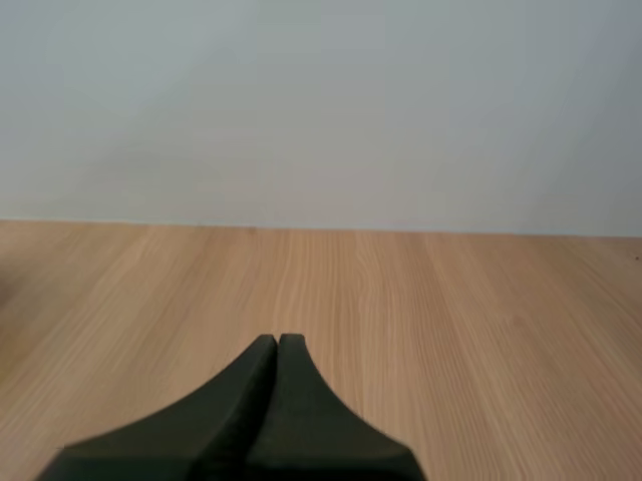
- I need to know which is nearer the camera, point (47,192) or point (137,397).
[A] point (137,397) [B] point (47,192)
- [A]
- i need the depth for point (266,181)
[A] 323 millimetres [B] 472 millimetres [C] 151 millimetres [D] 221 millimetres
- [B]
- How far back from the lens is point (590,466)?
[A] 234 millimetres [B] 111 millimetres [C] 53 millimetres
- [A]
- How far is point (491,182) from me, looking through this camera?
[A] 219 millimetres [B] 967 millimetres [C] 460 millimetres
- [C]
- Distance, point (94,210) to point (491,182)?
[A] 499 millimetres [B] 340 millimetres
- [A]
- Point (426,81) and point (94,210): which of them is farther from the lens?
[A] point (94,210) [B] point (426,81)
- [A]
